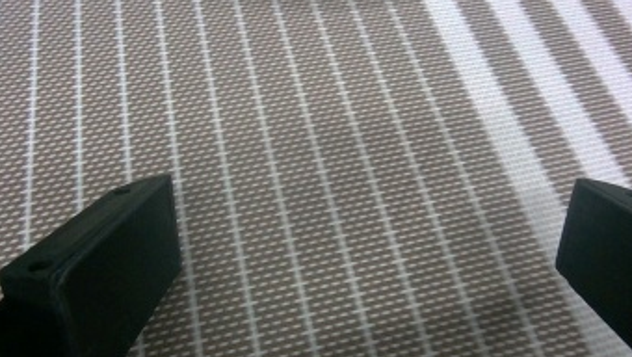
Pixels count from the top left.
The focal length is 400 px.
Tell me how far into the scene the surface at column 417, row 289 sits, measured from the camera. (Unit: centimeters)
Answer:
10
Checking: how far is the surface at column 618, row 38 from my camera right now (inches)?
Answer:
5
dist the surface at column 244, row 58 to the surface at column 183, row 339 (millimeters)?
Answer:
82
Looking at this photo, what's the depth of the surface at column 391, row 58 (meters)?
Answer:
0.13
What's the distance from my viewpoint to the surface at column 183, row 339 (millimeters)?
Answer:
93
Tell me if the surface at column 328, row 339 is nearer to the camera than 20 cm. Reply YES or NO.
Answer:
YES.
